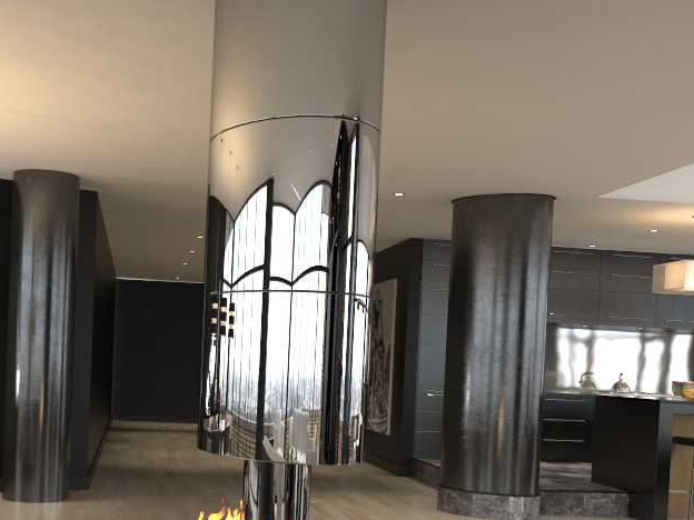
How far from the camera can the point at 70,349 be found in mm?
8064

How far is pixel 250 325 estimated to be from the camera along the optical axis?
3.42 metres

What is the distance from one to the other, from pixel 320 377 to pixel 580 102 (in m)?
2.98

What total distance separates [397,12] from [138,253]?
1035 centimetres

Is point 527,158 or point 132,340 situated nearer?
point 527,158

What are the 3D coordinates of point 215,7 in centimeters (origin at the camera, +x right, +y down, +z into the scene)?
(-52, -97, 394)

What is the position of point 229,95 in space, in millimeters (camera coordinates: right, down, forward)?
(-429, -593, 3646)

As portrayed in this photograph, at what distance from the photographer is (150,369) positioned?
18.6 m

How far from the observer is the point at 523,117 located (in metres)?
6.01

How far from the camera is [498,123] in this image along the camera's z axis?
20.3ft

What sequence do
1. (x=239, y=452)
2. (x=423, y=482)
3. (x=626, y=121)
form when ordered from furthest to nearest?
(x=423, y=482)
(x=626, y=121)
(x=239, y=452)

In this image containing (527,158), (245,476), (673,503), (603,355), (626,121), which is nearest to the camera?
(245,476)

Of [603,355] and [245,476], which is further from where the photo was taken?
[603,355]

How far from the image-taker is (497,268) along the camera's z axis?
27.7 ft

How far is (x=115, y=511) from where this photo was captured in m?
7.49

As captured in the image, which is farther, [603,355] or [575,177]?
[603,355]

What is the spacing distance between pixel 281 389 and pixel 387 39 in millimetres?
2018

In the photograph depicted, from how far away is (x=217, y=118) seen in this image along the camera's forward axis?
3739 millimetres

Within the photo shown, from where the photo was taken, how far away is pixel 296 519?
358 cm

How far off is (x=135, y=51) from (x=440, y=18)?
153 cm

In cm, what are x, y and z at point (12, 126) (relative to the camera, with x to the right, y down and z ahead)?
(-222, -89, 654)

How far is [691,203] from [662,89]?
11.8 ft

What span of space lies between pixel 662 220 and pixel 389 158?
362cm
